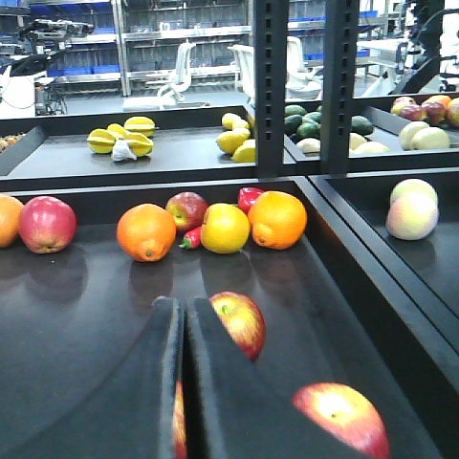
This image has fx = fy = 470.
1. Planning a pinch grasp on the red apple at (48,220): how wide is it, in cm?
The red apple at (48,220) is approximately 9.3cm in width.
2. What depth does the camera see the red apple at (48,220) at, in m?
The red apple at (48,220) is at a depth of 0.781m.
